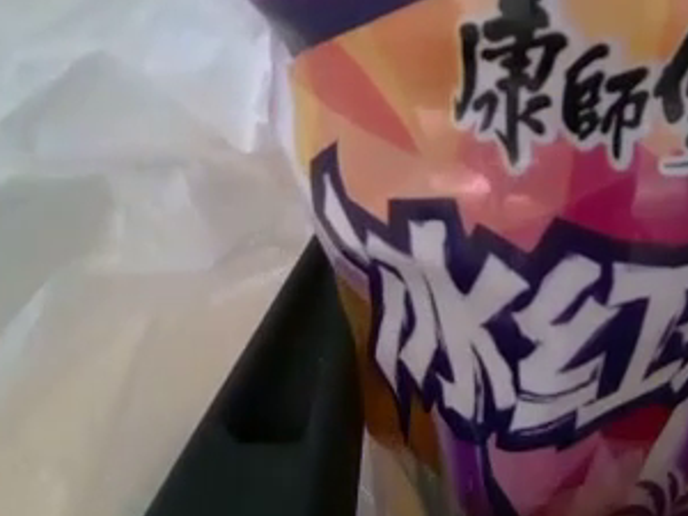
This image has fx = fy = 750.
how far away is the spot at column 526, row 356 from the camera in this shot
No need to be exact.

7 centimetres

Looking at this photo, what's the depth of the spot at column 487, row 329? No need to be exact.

7 centimetres

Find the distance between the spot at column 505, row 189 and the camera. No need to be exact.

6 centimetres

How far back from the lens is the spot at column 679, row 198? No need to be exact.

6 centimetres

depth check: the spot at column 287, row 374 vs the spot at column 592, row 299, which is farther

The spot at column 287, row 374

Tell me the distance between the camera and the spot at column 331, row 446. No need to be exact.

8 centimetres

